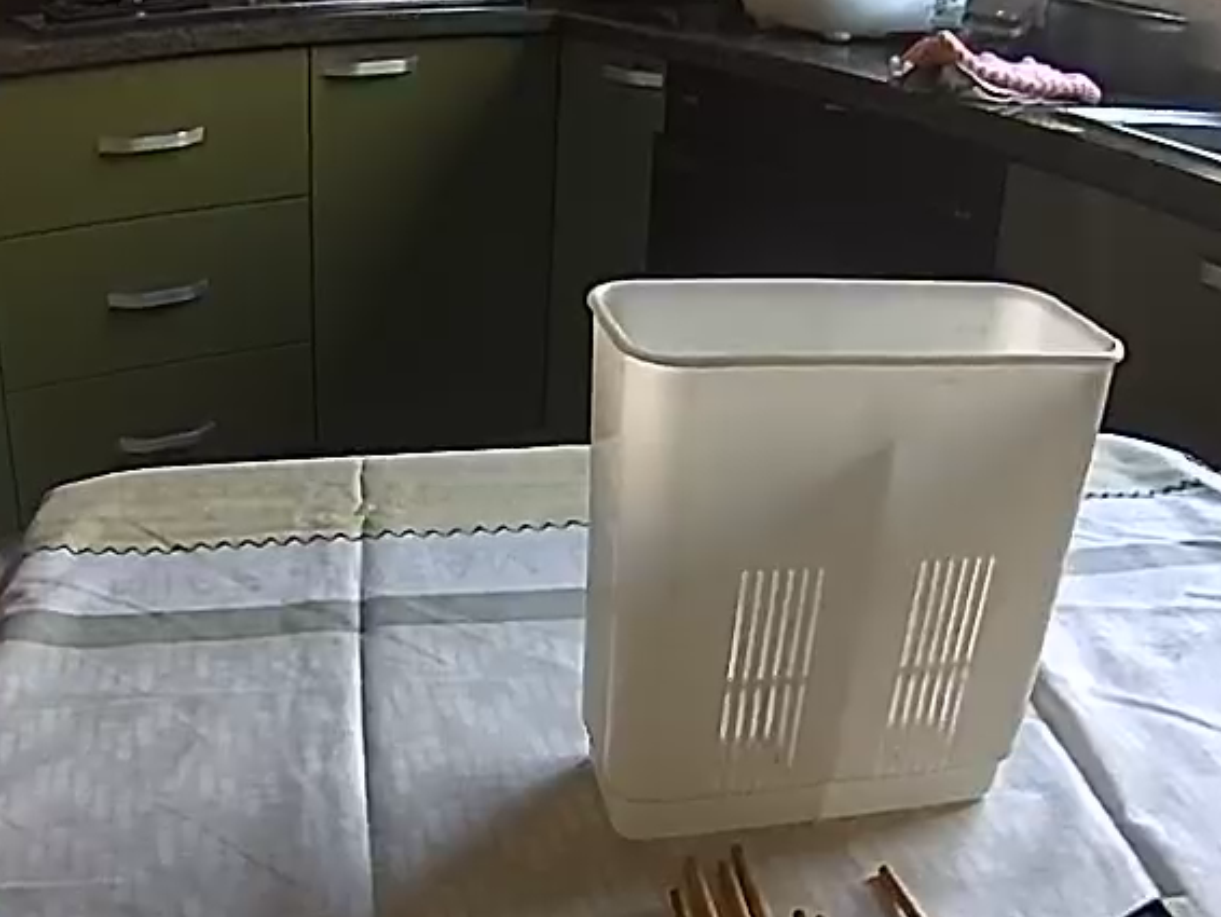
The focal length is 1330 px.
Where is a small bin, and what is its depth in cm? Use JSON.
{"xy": [840, 482], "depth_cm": 34.9}
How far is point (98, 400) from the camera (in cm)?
184.7
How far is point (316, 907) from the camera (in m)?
0.375
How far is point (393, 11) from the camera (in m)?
1.795
